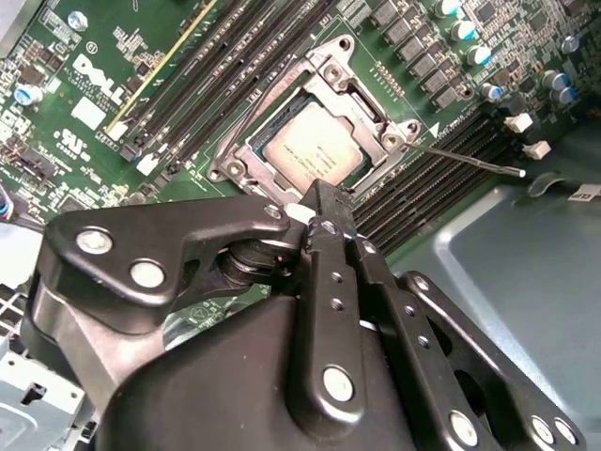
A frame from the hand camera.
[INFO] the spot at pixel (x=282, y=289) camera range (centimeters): 11.6
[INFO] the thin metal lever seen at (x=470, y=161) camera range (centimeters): 15.6
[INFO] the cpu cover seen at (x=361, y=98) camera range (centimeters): 18.8
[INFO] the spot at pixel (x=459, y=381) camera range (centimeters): 10.4
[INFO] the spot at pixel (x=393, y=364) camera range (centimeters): 8.2
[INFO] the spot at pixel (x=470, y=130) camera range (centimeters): 19.7
